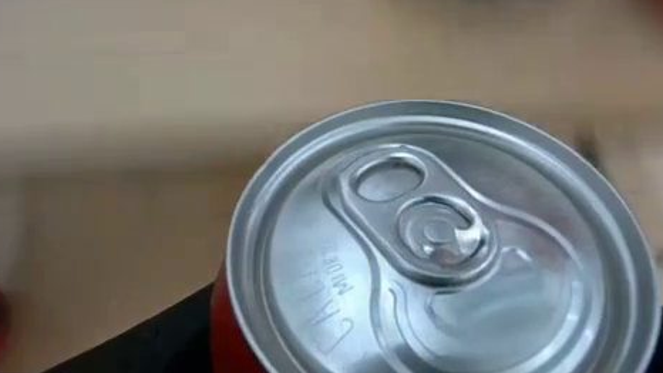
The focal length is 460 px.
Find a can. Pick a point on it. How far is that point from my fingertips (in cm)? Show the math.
Where the fingertips would meet: at (408, 276), depth ≈ 10.9 cm
Can: at (441, 266), depth ≈ 6.5 cm
Ahead = object depth - fingertip depth = 6.5 - 10.9 = -4.4 cm
Right of the fingertips ≈ 0.1 cm
Down from the fingertips ≈ -0.9 cm
Total distance = √(ahead² + right² + down²) = √((-4.4)² + 0.1² + (-0.9)²) = 4.5 cm
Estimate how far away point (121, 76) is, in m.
0.294
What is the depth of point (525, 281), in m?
0.065
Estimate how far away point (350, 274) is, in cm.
6.5
